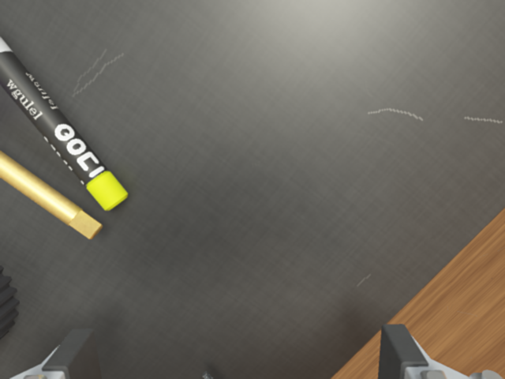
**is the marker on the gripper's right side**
no

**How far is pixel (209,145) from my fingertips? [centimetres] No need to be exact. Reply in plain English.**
Pixel (209,145) is located 8 cm from the end effector's fingertips.

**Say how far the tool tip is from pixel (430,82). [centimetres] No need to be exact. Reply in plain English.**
From the end effector fingertips to pixel (430,82) it is 12 cm.

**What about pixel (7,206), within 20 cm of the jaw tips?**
yes

